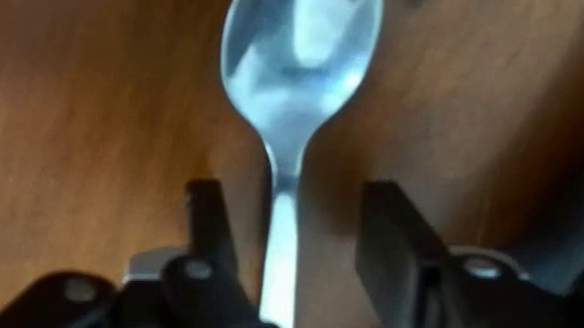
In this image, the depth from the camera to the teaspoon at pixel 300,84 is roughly 162 mm.
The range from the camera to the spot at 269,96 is 162 mm.
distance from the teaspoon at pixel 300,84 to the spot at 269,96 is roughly 6 mm
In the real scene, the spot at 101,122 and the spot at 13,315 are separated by 60 mm, point to point.
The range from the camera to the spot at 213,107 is 165 mm.
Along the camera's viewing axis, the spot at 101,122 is 161 mm out.
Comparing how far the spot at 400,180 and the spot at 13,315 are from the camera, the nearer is the spot at 13,315.
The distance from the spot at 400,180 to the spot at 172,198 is 50 mm.
